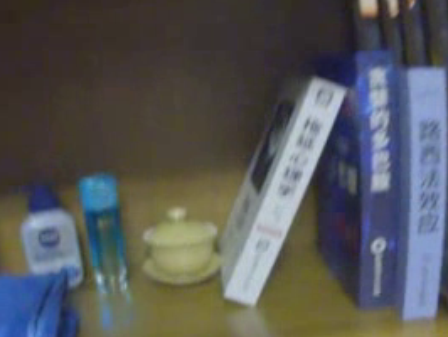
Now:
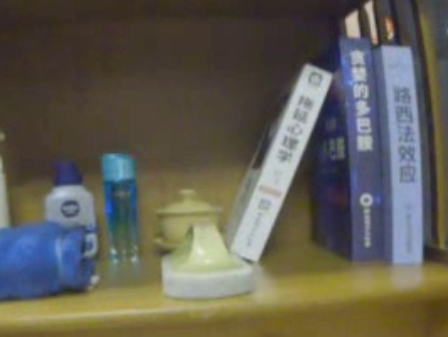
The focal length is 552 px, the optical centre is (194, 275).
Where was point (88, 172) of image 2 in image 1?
[66, 196]
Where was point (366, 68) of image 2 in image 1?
[387, 90]
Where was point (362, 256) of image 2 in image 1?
[371, 305]
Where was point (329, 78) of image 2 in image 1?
[341, 95]
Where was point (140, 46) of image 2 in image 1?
[116, 35]
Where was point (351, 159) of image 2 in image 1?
[364, 197]
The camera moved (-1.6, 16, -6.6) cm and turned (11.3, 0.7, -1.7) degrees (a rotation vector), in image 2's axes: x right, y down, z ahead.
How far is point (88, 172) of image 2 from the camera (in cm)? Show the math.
Same point in image 1: (66, 196)
Lens distortion: too large to triangulate
Depth ≈ 72.3 cm
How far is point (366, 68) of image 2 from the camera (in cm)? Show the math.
Same point in image 1: (387, 90)
Lens distortion: too large to triangulate
Depth ≈ 52.5 cm
